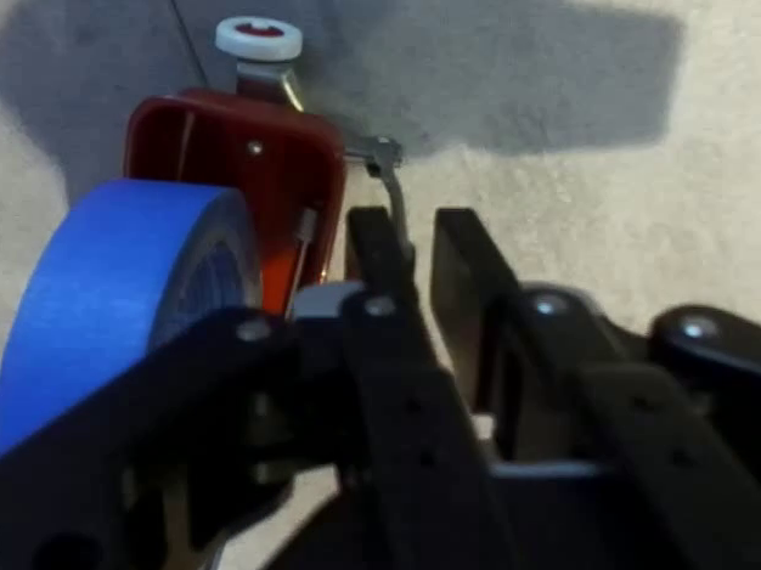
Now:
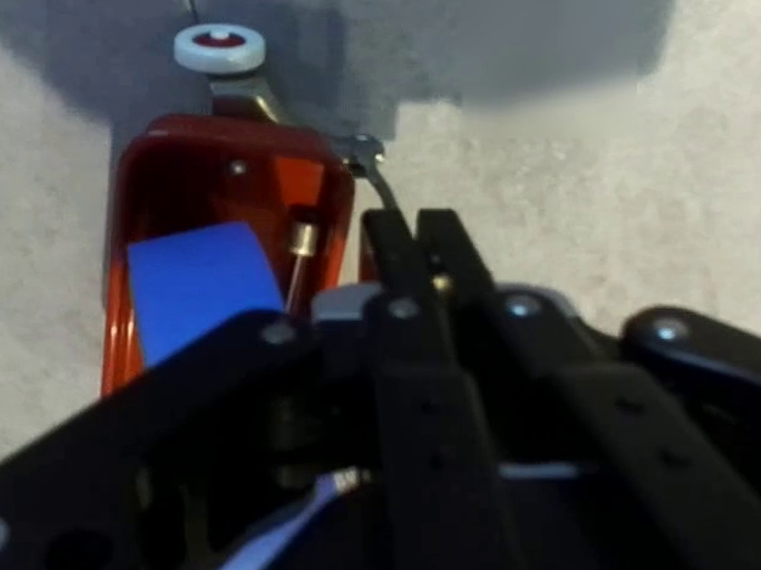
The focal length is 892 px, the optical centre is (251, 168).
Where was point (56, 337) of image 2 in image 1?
hidden
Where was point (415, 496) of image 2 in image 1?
on the gripper
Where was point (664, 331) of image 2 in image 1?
on the gripper
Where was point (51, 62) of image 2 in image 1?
[93, 160]
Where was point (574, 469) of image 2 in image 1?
on the gripper
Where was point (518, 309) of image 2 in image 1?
on the gripper
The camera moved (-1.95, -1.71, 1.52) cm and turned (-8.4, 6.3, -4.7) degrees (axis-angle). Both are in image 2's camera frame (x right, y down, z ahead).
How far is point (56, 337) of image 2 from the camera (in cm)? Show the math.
Match in image 1: hidden, so can't triangulate
Depth by eye ≈ 28.0 cm
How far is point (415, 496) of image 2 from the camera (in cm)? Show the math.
Match in image 1: it moves with the camera, so can't triangulate
Depth by eye ≈ 8.2 cm
